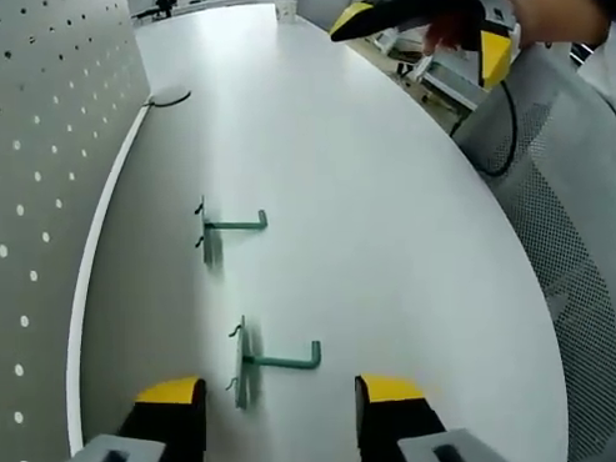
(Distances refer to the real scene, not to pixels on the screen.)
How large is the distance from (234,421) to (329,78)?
391mm

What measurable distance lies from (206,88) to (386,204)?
0.276 metres

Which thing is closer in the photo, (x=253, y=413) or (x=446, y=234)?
(x=253, y=413)

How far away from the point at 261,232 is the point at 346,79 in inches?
11.43

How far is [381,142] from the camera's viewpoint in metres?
0.238

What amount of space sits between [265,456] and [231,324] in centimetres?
7.4

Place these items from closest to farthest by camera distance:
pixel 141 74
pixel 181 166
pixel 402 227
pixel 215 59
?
1. pixel 402 227
2. pixel 181 166
3. pixel 141 74
4. pixel 215 59

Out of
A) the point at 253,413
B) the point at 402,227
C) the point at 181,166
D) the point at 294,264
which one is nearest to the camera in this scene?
the point at 253,413

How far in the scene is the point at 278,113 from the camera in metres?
0.256

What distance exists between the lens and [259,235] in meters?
0.165

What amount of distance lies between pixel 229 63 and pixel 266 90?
0.150 metres

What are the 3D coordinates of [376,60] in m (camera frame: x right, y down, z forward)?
(0.799, -1.876, 2.398)

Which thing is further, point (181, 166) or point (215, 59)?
point (215, 59)

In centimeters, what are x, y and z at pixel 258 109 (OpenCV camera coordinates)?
(-5.0, -13.2, 26.0)

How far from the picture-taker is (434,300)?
0.149 meters

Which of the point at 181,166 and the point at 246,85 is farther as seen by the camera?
the point at 246,85

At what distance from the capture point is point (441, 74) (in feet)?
3.596

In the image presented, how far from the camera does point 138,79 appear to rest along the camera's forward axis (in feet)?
0.765

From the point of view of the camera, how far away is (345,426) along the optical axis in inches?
4.09

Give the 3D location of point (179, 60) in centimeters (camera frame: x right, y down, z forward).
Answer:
(-23.4, -34.1, 39.0)

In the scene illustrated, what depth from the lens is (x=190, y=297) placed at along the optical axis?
0.136m

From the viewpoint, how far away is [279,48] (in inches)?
16.58

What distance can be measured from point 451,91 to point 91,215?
1482 mm
